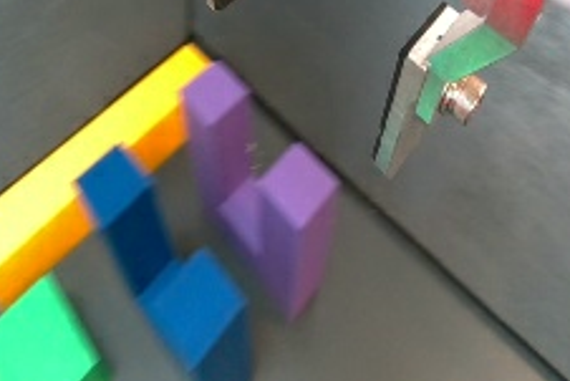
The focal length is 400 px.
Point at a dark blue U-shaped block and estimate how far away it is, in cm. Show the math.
Pixel: (117, 193)
Edges: (101, 160), (160, 271)
Size in pixels = √((160 - 101)² + (271 - 160)²) = 126 px
True size ≈ 6.8 cm
Distance = focal length · true size / size in pixels = 400 · 6.8 / 126 = 21.6 cm
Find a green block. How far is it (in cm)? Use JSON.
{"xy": [39, 367], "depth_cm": 22.7}
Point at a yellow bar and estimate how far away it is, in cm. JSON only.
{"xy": [29, 228], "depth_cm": 26.1}
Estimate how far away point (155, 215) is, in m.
0.22
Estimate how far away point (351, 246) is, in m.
0.30
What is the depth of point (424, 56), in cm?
11.3
